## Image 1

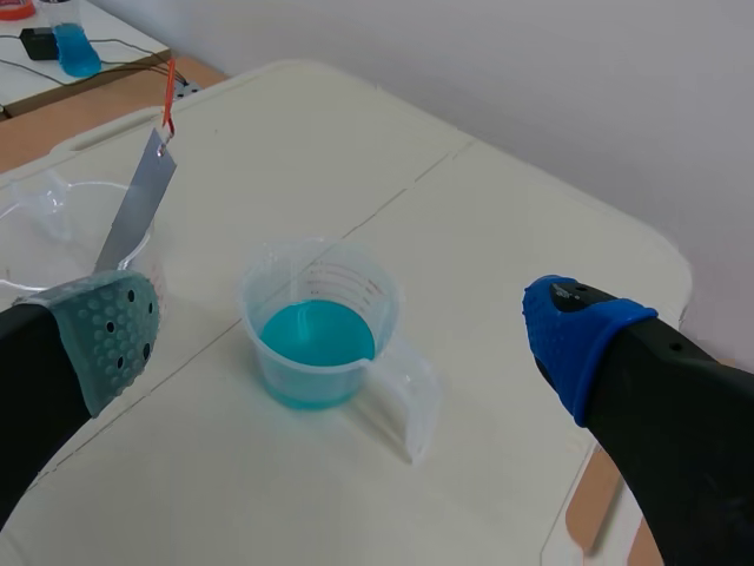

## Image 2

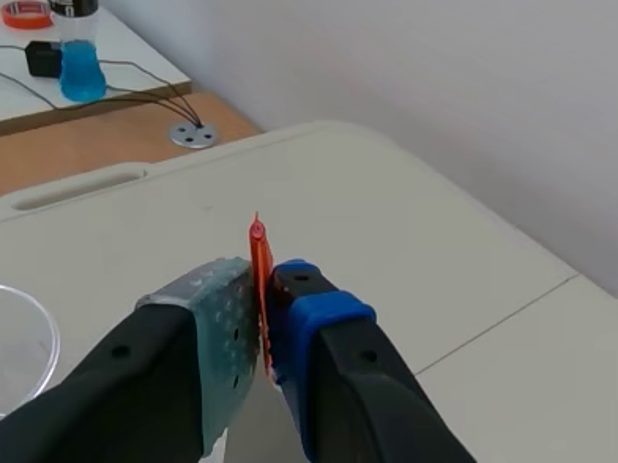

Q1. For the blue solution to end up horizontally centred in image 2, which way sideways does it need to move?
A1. right

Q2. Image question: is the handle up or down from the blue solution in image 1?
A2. down

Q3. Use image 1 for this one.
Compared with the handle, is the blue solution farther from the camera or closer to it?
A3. farther

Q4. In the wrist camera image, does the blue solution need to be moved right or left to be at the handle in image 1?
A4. right

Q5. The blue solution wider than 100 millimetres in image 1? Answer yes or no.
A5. no

